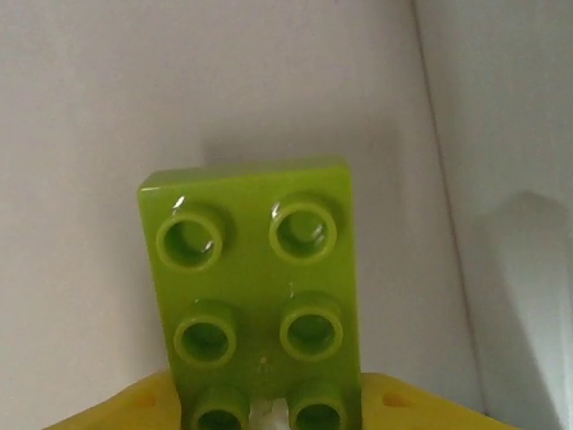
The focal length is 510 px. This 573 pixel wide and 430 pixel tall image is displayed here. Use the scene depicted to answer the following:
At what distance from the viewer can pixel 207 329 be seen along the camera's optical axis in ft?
0.256

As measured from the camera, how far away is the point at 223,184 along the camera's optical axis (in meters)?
0.072

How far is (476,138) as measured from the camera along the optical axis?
0.380 feet

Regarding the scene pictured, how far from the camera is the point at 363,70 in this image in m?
0.110

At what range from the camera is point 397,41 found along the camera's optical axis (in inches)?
4.38

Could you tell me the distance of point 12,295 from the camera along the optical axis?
96 mm

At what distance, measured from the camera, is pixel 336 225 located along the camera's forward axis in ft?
0.244

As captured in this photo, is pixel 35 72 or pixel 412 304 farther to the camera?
pixel 412 304

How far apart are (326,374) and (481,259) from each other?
65 millimetres

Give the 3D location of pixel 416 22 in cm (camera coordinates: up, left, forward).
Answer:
(4.2, -2.8, 11.2)

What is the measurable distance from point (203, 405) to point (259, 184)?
0.036 m

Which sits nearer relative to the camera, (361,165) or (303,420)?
(303,420)

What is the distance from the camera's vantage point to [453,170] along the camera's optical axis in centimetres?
12.3

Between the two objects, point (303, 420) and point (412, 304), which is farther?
point (412, 304)

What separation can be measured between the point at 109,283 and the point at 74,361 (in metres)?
0.019

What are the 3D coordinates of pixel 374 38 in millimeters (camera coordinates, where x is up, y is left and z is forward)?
(38, -19, 109)

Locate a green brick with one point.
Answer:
(254, 315)
